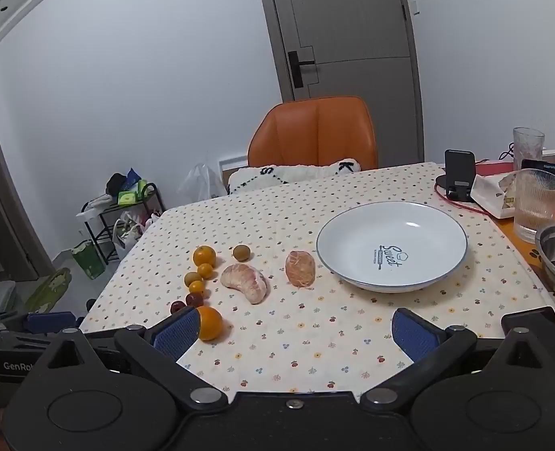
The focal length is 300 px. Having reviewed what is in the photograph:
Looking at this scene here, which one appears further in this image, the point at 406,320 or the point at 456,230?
the point at 456,230

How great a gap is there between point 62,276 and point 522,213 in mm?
2982

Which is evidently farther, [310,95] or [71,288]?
[71,288]

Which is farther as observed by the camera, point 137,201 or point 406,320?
point 137,201

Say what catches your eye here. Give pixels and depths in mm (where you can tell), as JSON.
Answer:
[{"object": "empty white plate", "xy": [338, 229], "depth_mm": 445}, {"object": "large orange", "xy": [210, 323], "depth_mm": 332}, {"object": "phone stand", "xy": [460, 174], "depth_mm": 505}, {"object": "ribbed glass", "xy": [537, 209]}, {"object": "long peeled pomelo wedge", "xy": [245, 282], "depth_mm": 404}]

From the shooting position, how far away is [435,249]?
37.6cm

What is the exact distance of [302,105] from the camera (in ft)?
3.366

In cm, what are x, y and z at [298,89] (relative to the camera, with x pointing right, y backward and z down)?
(12.0, -171.2, -83.6)

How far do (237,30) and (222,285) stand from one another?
5.608 feet

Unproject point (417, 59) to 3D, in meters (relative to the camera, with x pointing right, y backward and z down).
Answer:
(0.860, -1.527, -1.056)

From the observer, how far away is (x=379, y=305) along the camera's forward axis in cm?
33.1

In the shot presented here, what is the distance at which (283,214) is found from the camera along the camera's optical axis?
593 millimetres

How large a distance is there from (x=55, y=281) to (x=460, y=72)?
3.268 metres

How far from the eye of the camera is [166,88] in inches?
67.89

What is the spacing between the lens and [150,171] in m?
2.003

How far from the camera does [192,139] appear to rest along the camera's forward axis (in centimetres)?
189.3

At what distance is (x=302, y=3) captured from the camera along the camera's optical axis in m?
1.436

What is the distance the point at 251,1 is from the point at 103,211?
5.745 ft
